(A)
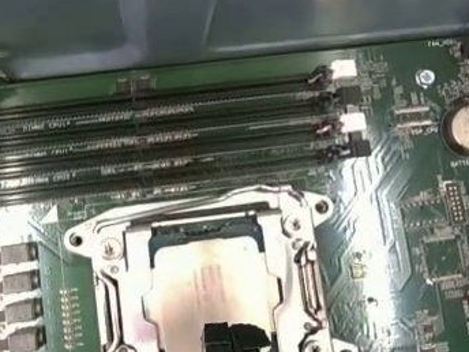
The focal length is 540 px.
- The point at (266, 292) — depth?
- The camera is 7.9in from the point at (266, 292).
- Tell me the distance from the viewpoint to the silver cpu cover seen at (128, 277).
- Looks like 7.7in.
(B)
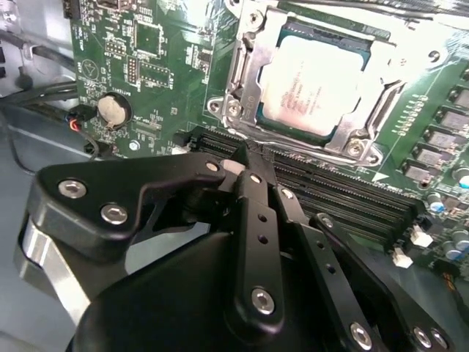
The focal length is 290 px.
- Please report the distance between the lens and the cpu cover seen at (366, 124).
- Depth: 5.8in.
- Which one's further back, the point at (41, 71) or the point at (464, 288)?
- The point at (41, 71) is the farther one.
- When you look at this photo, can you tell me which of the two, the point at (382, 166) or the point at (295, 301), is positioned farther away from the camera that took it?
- the point at (382, 166)
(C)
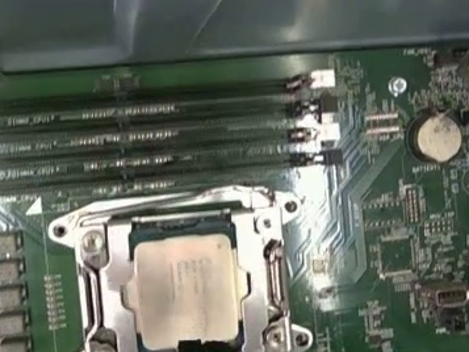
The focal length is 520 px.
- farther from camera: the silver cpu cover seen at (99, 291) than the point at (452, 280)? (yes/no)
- no
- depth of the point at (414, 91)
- Estimated at 9.2in.
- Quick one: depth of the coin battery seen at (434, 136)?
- About 9.0in.
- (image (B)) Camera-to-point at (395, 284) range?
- About 3.7in from the camera.
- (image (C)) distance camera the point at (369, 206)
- 9.0in, roughly.
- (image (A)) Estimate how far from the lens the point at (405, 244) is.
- Estimated at 8.6in.
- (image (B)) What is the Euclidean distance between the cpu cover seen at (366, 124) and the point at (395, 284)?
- 3.2in or so.
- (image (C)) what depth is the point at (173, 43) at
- Depth: 7.3in.
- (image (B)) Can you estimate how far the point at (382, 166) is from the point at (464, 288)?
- 4.0in or so.
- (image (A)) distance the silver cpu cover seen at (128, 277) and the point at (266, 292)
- ~2.0in
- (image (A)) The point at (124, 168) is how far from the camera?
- Looks like 8.1in.
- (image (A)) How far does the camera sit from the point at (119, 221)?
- I'd estimate 7.9in.
